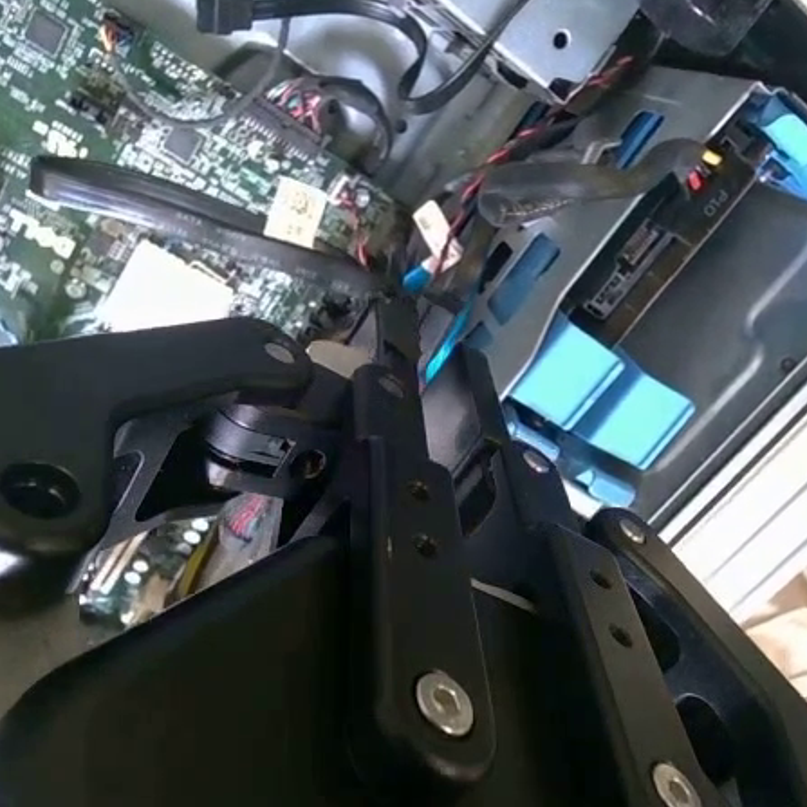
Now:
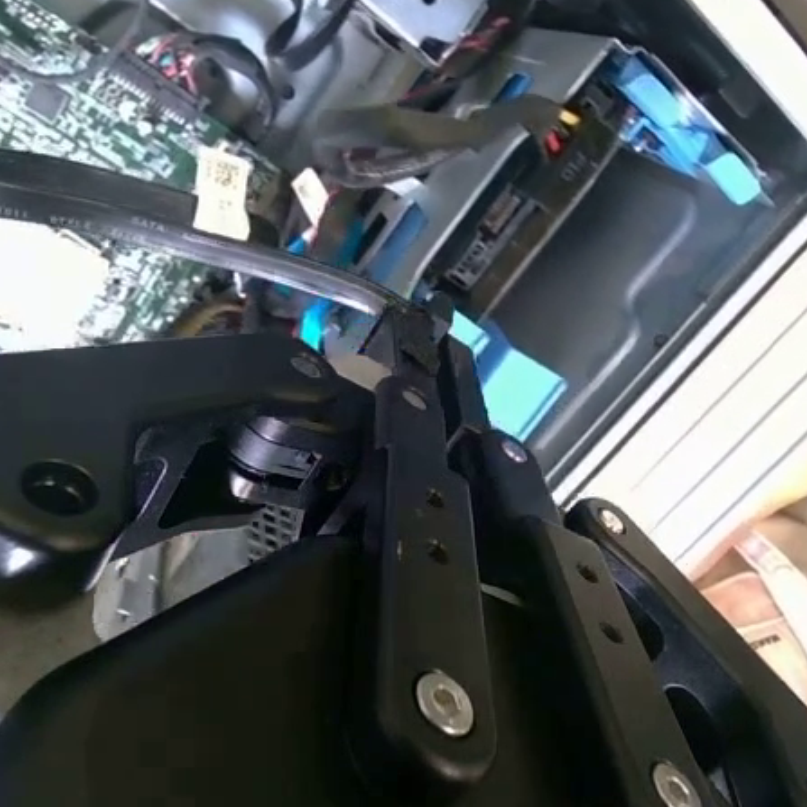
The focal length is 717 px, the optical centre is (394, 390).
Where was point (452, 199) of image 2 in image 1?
[587, 232]
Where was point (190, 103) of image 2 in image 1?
[313, 141]
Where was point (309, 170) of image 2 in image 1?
[431, 203]
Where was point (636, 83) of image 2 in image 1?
[777, 123]
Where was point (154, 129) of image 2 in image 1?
[280, 165]
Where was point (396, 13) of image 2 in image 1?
[528, 57]
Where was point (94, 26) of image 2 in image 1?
[226, 72]
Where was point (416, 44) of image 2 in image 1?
[545, 85]
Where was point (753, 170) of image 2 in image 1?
out of view
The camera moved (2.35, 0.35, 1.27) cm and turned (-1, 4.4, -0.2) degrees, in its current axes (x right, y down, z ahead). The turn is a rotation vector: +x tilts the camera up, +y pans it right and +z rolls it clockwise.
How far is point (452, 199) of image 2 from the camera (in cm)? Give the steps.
In image 1: (587, 232)
Lens distortion: small
Without the rotation = (587, 232) rotated by (1, -4.4, 0.2) degrees = (530, 222)
Disparity in x = 530 - 452 = 78 px
Pixels from centre = 530 - 394 = 136 px
Depth = (focal length * move right - pixels from centre * move ahead) / disparity = (717 * 2.35 - 136 * 1.27) / 78 = (1684.95 - 172.72) / 78 = 1512.23 / 78 = 19.4 cm
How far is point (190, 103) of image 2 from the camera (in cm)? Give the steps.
In image 1: (313, 141)
Lens distortion: small
Without the rotation = (313, 141) rotated by (1, -4.4, 0.2) degrees = (257, 123)
Disparity in x = 257 - 190 = 67 px
Pixels from centre = 257 - 394 = -137 px
Depth = (focal length * move right - pixels from centre * move ahead) / disparity = (717 * 2.35 - (-137) * 1.27) / 67 = (1684.95 - (-173.99)) / 67 = 1858.94 / 67 = 27.7 cm
